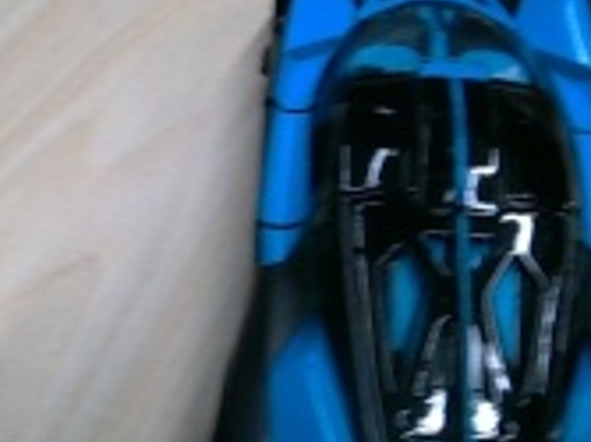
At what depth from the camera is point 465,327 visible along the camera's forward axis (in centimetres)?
9.7

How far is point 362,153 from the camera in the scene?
0.115 meters

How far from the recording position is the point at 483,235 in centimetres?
10.4

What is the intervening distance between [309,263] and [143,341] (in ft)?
0.172

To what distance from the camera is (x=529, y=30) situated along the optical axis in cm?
15.3

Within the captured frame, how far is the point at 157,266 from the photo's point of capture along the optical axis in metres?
0.152

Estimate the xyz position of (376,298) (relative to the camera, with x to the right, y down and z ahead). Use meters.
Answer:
(0.010, 0.010, 0.100)

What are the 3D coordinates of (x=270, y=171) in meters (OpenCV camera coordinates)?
(-0.004, -0.008, 0.124)

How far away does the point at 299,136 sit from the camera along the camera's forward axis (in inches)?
5.03

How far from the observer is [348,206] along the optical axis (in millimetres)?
108

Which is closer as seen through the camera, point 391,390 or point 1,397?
point 391,390

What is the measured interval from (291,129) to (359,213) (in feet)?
0.094

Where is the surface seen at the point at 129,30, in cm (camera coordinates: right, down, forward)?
(-4.1, -4.7, 18.8)

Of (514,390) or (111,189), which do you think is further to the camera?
(111,189)

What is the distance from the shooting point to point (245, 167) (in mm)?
166

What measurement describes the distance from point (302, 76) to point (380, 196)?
4.4 cm

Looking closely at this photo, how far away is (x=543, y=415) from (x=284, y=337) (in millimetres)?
32

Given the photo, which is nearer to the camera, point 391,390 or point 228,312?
point 391,390

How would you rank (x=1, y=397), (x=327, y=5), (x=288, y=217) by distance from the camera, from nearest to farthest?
(x=288, y=217)
(x=1, y=397)
(x=327, y=5)

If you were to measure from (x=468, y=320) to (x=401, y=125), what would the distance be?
0.112 ft

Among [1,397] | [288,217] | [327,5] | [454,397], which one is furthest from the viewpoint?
[327,5]

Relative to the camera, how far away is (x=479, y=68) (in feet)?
0.452

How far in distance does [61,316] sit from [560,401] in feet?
0.302
